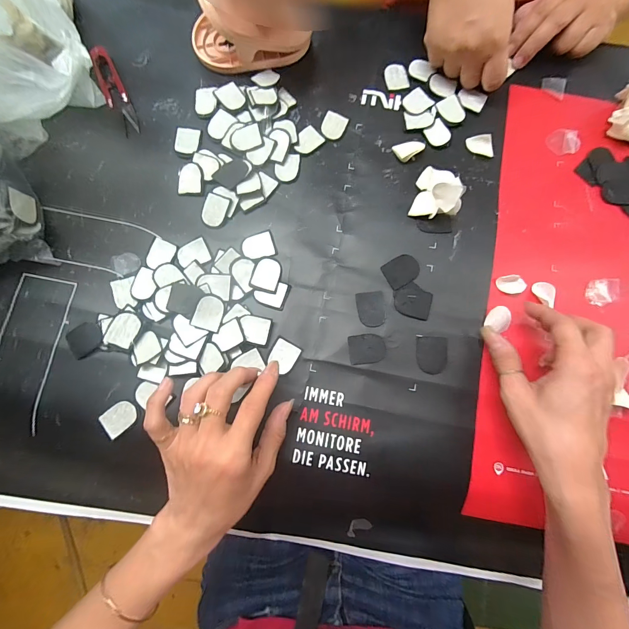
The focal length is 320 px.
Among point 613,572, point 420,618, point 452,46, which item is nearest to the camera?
point 613,572

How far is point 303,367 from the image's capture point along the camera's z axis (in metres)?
0.303

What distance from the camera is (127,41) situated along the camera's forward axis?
13.61 inches

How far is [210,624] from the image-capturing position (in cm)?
35.9

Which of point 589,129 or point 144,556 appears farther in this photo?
point 589,129

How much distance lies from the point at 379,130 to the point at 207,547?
413mm

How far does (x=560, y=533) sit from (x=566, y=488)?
40 millimetres

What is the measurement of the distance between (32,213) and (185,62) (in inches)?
8.65

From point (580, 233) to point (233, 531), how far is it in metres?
0.475

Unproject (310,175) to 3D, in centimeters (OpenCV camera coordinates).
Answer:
(-0.4, -14.3, 33.1)

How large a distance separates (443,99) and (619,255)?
0.793 ft

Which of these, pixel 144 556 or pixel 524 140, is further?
pixel 524 140

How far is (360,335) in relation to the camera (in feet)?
1.006

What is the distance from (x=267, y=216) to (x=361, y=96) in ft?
0.564

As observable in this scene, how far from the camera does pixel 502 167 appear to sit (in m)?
0.340

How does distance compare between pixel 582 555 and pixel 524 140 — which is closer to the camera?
pixel 582 555

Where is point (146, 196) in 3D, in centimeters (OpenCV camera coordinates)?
(-17.0, -11.9, 32.5)

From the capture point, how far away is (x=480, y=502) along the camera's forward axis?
0.952ft

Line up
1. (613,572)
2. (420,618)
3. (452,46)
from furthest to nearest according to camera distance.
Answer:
(420,618)
(452,46)
(613,572)

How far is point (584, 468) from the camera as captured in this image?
8.85 inches

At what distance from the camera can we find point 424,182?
0.320 metres

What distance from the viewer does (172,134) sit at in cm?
33.3

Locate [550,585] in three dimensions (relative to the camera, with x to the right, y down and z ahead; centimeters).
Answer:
(18.8, 21.6, 25.8)
